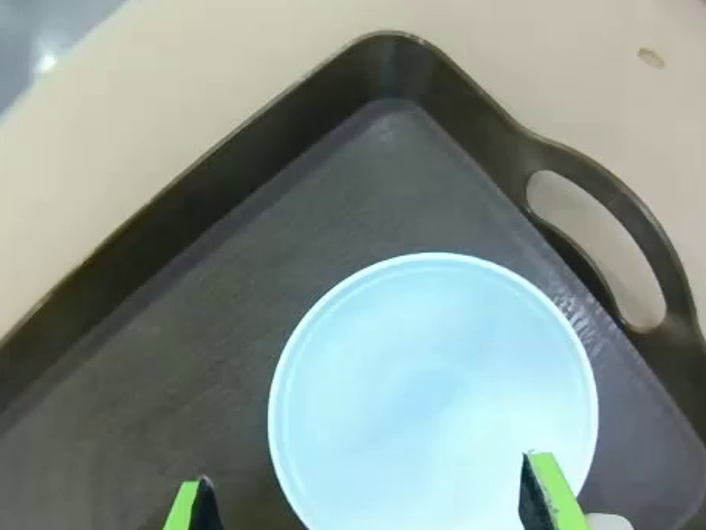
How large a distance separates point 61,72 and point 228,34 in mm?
116

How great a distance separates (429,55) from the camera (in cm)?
24.6

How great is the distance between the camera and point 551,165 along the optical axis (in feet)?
0.742

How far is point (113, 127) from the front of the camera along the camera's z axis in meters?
0.294

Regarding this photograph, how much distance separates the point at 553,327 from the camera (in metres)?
0.182

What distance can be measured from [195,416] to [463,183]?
6.48 inches

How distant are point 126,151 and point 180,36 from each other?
0.076 meters

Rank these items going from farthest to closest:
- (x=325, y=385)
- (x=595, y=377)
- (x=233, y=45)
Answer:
(x=233, y=45)
(x=595, y=377)
(x=325, y=385)

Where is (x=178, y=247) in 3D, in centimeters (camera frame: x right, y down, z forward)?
(-8.5, -0.9, 26.6)

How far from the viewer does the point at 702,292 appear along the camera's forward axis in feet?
0.754

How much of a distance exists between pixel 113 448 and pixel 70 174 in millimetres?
155

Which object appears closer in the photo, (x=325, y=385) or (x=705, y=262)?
(x=325, y=385)

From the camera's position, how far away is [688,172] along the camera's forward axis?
0.242 metres

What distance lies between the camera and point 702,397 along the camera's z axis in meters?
0.207

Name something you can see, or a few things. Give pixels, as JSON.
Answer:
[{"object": "light blue bowl", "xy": [431, 417]}]

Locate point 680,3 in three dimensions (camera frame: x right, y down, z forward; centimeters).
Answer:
(18.8, -14.9, 26.0)

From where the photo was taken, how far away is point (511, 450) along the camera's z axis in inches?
7.43

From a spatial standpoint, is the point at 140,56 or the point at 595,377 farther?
the point at 140,56
